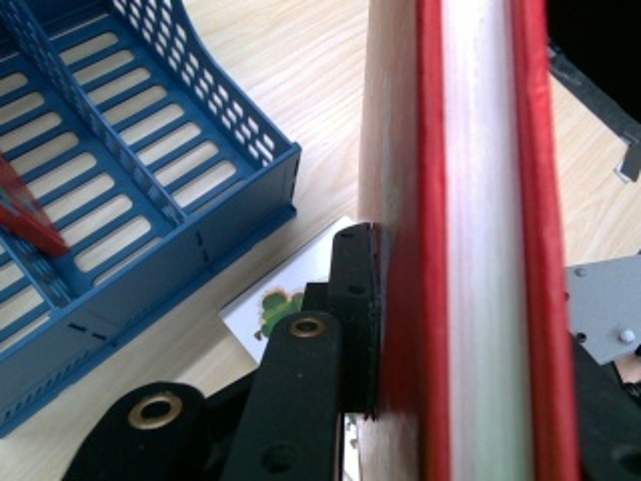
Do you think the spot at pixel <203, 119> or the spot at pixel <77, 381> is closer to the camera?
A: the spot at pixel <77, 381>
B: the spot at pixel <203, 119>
A
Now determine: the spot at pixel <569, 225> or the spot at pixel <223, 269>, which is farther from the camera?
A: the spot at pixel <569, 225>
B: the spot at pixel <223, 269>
A
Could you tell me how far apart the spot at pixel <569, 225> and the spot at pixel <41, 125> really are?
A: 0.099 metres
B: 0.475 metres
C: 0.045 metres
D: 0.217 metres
B
